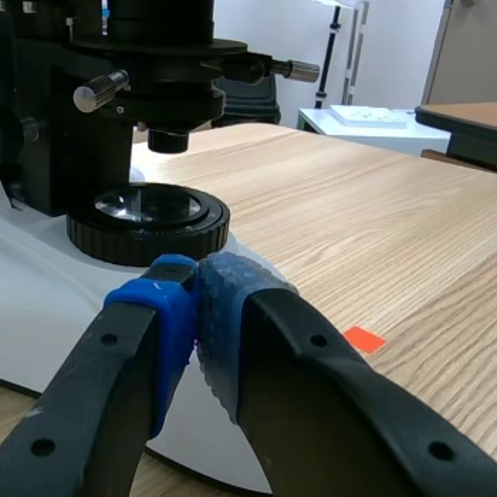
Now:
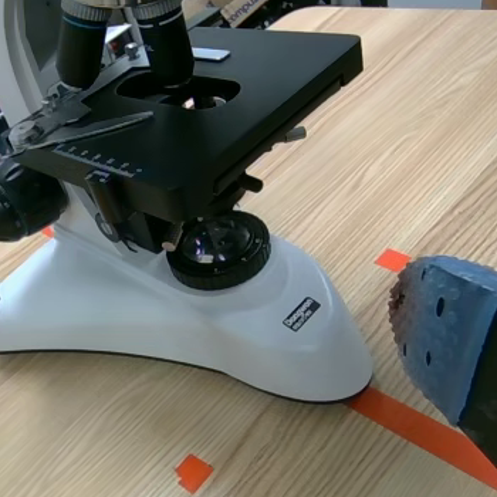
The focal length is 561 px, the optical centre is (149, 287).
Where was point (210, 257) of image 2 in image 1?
[134, 217]
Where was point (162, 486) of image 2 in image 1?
out of view
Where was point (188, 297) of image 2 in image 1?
[85, 271]
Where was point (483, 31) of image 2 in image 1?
[441, 174]
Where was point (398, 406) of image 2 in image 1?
out of view
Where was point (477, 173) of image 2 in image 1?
[455, 278]
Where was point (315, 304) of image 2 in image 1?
hidden
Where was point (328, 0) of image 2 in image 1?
hidden
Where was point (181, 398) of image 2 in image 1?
hidden
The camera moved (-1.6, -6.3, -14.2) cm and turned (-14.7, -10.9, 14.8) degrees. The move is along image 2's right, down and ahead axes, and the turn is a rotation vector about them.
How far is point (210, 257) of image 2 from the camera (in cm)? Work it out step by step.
Same point in image 1: (134, 217)
Lens distortion: small
With the camera's turn undone = (134, 217) rotated by (14.7, 10.9, -14.8) degrees = (205, 55)
Parallax in y = 55 - 257 = -202 px
Pixels from centre = 55 - 287 = -232 px
Depth = (focal length * move down - pixels from centre * move ahead) / parallax = (561 * (-6.3) - (-232) * (-14.2)) / (-202) = (-3534.3 - 3294.4) / (-202) = -6828.7 / (-202) = 33.8 cm
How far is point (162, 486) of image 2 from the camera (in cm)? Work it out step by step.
Same point in image 1: out of view, so can't triangulate
Depth ~ 33.2 cm
